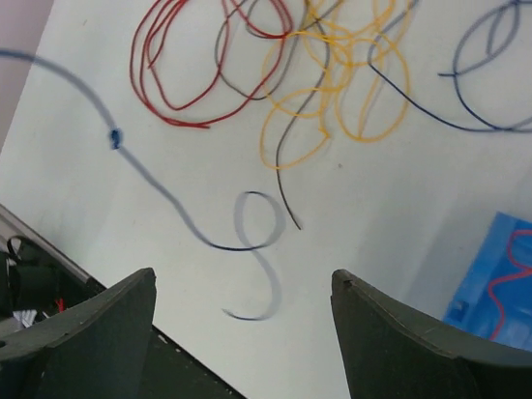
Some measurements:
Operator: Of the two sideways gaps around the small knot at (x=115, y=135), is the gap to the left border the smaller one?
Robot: Yes.
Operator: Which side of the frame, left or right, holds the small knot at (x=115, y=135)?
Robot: Left.
